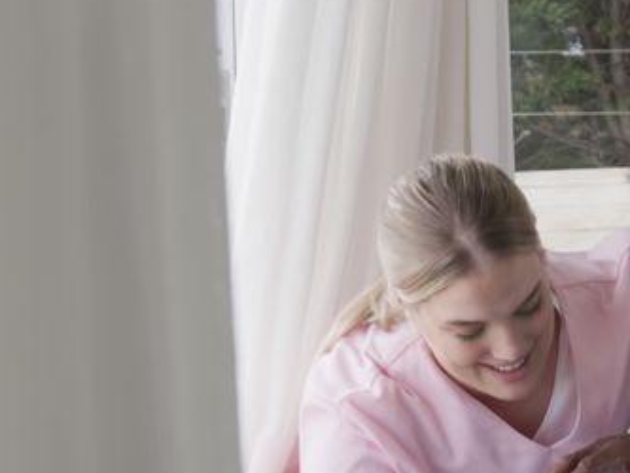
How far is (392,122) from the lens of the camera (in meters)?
2.37

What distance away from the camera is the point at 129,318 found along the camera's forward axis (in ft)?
2.44

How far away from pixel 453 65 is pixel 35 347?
1811 millimetres

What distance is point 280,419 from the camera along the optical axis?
2.27 metres

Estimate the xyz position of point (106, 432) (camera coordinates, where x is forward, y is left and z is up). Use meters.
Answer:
(0.74, 0.09, -0.08)

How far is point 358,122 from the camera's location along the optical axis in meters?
2.34

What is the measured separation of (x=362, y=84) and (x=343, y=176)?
125 mm

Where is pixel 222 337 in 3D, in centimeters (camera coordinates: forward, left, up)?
(78, 4, -4)

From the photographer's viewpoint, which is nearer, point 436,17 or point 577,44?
point 436,17

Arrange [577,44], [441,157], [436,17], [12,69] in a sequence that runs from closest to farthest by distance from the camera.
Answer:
1. [12,69]
2. [441,157]
3. [436,17]
4. [577,44]

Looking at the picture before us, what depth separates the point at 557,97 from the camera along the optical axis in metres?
2.88

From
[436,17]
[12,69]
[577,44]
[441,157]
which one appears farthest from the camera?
[577,44]

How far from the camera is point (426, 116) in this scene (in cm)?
244

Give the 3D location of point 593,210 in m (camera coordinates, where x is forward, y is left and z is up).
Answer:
(2.92, -0.45, 0.04)

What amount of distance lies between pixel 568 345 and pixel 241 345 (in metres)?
0.48

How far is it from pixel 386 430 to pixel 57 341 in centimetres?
118

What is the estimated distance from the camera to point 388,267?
1898mm

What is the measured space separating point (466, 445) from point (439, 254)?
0.70ft

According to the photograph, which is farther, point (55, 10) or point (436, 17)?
point (436, 17)

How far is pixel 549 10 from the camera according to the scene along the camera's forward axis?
285 centimetres

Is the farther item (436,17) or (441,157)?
(436,17)

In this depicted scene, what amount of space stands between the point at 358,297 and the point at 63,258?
1349 mm

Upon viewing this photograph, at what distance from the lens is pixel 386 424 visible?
6.17ft
